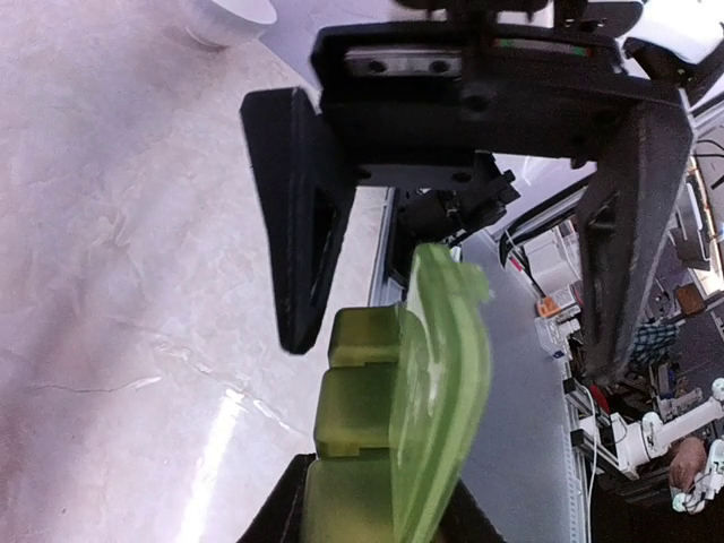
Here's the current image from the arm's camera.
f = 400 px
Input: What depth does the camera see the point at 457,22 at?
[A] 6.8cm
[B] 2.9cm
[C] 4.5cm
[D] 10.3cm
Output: D
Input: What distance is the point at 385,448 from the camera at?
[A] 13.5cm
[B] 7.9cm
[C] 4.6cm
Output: B
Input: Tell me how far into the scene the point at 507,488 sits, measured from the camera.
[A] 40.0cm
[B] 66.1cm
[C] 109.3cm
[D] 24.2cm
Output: A
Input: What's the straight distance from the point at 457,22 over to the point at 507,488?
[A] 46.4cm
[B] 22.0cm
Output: A
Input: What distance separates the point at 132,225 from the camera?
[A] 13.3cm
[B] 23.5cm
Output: B
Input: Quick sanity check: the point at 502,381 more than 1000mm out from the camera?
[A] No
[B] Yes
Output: A
